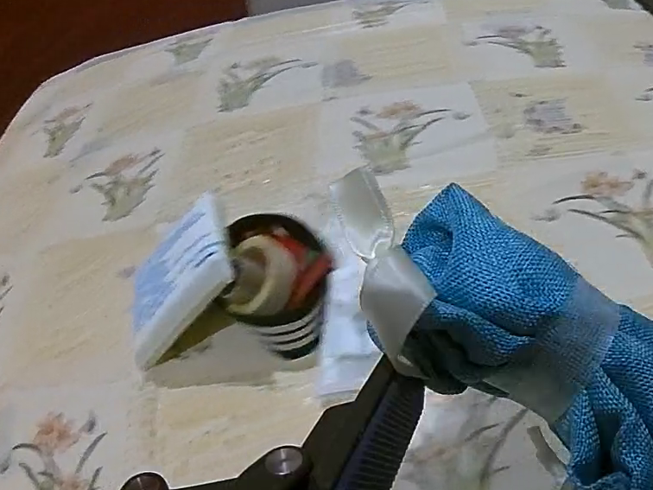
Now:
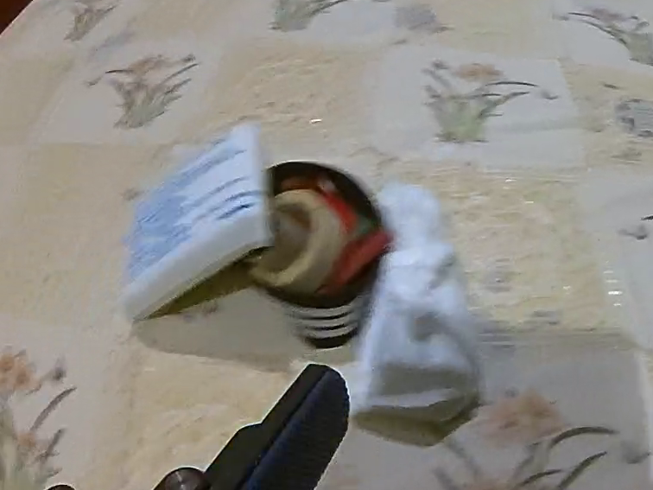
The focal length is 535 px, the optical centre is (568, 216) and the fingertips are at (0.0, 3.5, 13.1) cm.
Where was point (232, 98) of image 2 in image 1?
[196, 177]
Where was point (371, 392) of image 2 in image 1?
[333, 383]
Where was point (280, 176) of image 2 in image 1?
[239, 230]
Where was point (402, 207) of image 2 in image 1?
[340, 233]
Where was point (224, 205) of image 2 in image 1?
[196, 257]
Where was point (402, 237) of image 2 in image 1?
[342, 256]
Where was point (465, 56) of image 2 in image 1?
[386, 98]
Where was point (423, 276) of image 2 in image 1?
[360, 283]
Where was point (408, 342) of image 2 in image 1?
[354, 337]
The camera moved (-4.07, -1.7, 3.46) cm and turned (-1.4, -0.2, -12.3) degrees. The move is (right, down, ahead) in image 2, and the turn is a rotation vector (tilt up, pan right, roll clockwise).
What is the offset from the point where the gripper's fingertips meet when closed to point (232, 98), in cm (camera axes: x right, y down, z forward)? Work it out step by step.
Same point in image 1: (196, 177)
Lens distortion: too large to triangulate
Estimated depth ≈ 24.2 cm
Right of the camera ≈ -18.1 cm
Down from the camera ≈ -6.4 cm
Offset = (right, down, depth) - fingertips = (-18.1, -6.4, 24.2) - (0.0, 3.5, 13.1) = (-18.1, -9.9, 11.1) cm
Between the fingers? no
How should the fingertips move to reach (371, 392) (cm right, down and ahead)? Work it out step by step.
Same point in image 1: (333, 383)
Lens distortion: noticeable, but triangulation still works here
With the camera's turn undone = (333, 383) rotated by (1.4, 0.2, 12.3) degrees = (308, 316)
Shift in y = 316 - 392 = -76 px
Pixels from centre = 316 - 216 = 100 px
Depth = (focal length × move down - pixels from centre × move ahead) / shift = (535 × (-1.7) - 100 × 3.46) / (-76) = (-909.5 - 346) / (-76) = -1255.5 / (-76) = 16.5 cm
Right of the camera ≈ -6.7 cm
Down from the camera ≈ 6.0 cm
Offset = (right, down, depth) - fingertips = (-6.7, 6.0, 16.5) - (0.0, 3.5, 13.1) = (-6.7, 2.5, 3.4) cm
Between the fingers? no
